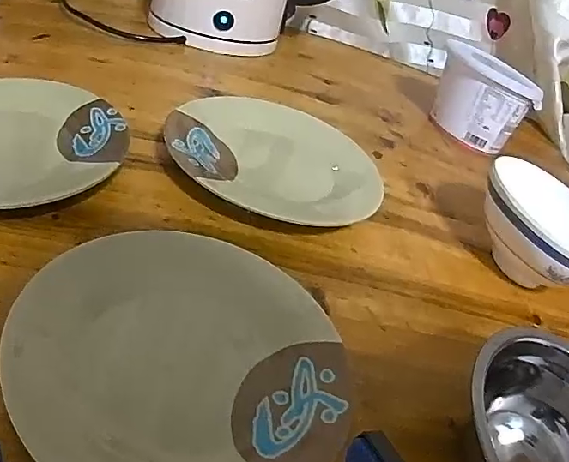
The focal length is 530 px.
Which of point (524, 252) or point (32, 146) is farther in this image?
point (524, 252)

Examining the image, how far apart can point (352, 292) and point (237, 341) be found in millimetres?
86

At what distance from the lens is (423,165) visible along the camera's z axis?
0.462 metres

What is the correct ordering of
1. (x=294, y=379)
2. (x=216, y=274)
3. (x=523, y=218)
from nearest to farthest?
(x=294, y=379) → (x=216, y=274) → (x=523, y=218)

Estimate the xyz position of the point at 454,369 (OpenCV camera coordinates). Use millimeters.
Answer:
(97, 73, 277)

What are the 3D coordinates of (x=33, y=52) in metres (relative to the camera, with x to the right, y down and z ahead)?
(-0.215, -0.168, 0.416)

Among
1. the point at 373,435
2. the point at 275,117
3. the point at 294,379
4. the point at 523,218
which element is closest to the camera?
the point at 373,435

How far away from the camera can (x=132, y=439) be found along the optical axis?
181 mm

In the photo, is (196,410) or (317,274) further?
(317,274)

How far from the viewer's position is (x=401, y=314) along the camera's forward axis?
0.971 feet

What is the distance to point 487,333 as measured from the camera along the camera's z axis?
1.018ft

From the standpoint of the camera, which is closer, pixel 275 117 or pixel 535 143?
pixel 275 117

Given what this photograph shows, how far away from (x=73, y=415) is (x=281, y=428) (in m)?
0.084

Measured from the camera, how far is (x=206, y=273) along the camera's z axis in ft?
0.833

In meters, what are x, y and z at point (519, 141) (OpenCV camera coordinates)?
(0.317, -0.125, 0.648)

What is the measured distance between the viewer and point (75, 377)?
0.190m

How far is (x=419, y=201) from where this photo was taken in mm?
406

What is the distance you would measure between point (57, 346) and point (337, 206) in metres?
0.197

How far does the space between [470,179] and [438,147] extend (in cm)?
5.1

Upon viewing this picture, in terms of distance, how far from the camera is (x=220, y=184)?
304mm

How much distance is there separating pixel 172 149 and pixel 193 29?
0.252 meters

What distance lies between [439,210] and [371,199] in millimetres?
91

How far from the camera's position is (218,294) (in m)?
0.249
